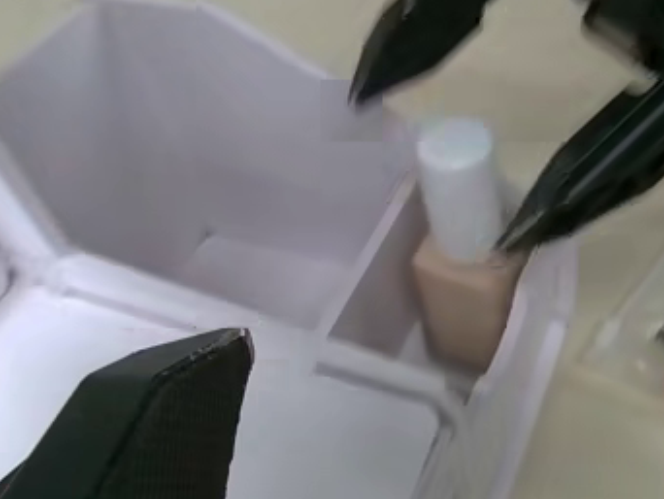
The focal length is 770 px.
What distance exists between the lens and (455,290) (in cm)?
25.1

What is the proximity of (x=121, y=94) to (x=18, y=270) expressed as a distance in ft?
0.36

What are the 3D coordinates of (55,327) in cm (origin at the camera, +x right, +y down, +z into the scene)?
(-7.0, 2.0, 20.7)

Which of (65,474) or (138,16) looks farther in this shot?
(138,16)

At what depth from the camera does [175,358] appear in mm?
84

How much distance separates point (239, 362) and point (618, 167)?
0.12m

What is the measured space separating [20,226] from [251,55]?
0.11 meters

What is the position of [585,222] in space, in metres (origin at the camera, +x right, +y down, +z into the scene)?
(0.065, -0.007, 0.192)

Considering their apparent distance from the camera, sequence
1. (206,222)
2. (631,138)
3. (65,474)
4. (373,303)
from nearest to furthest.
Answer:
(65,474), (631,138), (373,303), (206,222)

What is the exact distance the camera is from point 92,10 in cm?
28.8

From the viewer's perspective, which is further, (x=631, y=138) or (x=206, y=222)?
(x=206, y=222)

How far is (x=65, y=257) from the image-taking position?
20.9 centimetres

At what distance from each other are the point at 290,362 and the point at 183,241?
16.7cm

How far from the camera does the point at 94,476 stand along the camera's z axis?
0.212 ft

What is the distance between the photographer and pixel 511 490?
0.27 meters

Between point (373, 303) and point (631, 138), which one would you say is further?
point (373, 303)

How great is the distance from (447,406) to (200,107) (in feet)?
0.57

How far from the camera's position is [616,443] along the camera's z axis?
0.28 meters

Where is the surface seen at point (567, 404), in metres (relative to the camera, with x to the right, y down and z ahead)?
(0.093, 0.061, 0.292)

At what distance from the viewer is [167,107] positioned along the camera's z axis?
308 mm

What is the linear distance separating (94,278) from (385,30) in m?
0.12

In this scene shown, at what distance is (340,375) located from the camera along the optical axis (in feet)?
0.59

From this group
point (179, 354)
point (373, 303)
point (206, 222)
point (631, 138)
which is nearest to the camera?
point (179, 354)
